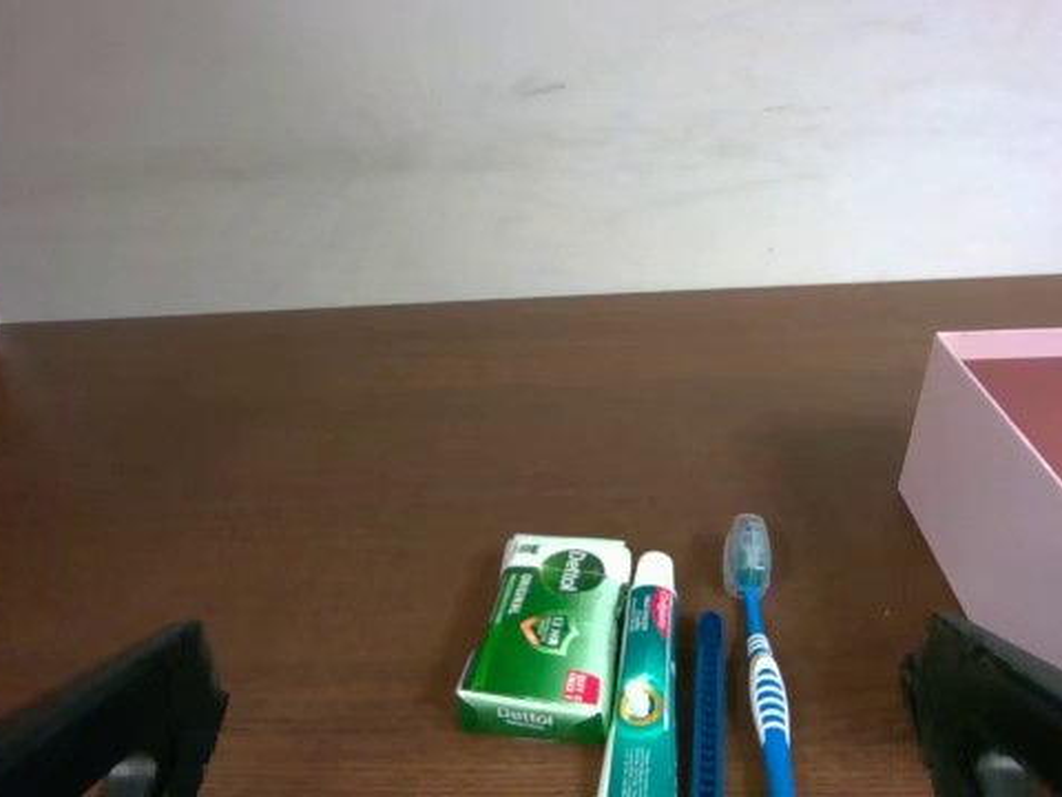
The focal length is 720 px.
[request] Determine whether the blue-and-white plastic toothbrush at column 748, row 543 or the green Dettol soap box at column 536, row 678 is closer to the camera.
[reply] The green Dettol soap box is the nearer one.
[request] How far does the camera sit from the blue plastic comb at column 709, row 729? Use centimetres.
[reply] 26.5 centimetres, roughly.
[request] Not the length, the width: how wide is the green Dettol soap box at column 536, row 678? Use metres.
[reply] That'd be about 0.051 metres.
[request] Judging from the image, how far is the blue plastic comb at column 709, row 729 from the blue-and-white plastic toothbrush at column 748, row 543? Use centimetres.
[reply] Looks like 8.8 centimetres.
